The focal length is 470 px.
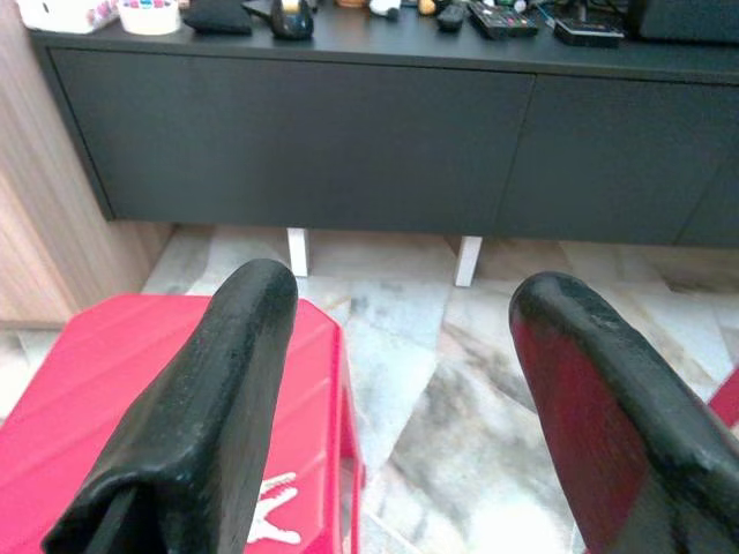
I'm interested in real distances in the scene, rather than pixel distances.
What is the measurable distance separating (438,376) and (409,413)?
0.106 metres

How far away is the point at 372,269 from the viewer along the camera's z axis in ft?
3.918

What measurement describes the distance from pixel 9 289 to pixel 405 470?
0.776 m

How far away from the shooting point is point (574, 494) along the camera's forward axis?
0.262 ft

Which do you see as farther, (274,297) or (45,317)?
(45,317)

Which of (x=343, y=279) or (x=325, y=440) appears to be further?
(x=343, y=279)

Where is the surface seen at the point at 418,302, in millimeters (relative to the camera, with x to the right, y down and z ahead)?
(106, 66, 1114)

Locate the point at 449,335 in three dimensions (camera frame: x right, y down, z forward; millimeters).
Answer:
(169, 134, 1044)

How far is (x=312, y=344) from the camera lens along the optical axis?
44.5 cm

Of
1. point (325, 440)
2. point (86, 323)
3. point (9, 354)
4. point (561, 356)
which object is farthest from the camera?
point (9, 354)

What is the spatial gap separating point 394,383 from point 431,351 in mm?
117

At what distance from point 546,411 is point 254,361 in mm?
57

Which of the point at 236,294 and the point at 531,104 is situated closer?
the point at 236,294

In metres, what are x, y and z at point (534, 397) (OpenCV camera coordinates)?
(0.033, 0.026, 0.098)

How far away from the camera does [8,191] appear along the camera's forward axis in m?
0.699

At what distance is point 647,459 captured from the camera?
0.061 meters

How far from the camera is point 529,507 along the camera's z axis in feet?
2.535

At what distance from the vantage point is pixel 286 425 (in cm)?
38.0

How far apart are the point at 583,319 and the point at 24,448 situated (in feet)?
1.385

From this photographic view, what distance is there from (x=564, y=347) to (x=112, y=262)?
1.049 m

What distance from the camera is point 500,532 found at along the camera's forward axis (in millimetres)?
741

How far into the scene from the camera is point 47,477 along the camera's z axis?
336 millimetres

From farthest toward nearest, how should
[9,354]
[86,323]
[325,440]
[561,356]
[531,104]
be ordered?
[9,354] → [531,104] → [86,323] → [325,440] → [561,356]
